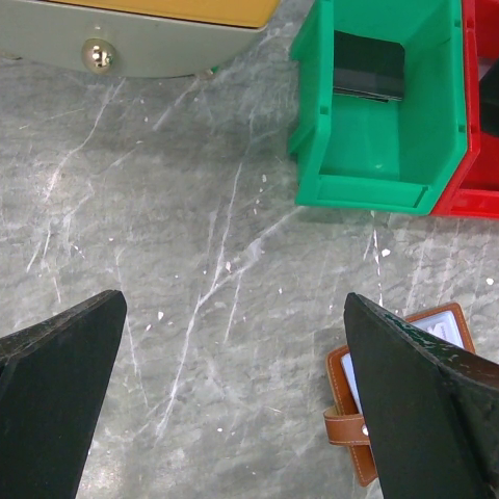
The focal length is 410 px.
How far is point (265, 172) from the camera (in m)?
0.36
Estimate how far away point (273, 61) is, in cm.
37.1
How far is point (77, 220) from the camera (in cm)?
32.0
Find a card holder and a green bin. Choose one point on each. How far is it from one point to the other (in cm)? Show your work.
Card holder: at (344, 421), depth ~ 29.1 cm
Green bin: at (369, 155), depth ~ 37.6 cm
Gap across the image ~ 21.5 cm
Depth gap = 37.6 - 29.1 = 8.5 cm
Total distance = sqrt(gap across the image**2 + depth gap**2) = sqrt(21.5**2 + 8.5**2) = 23.1 cm
